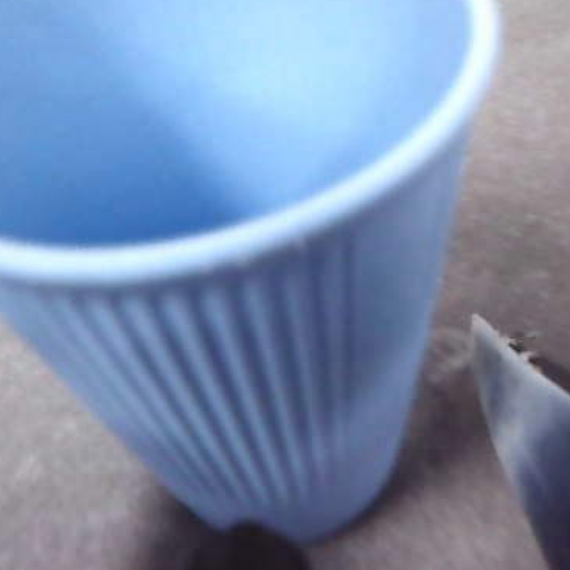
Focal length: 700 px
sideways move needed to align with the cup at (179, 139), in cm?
1.2 cm left
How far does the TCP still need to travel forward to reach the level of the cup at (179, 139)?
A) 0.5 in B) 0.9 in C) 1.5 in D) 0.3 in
B
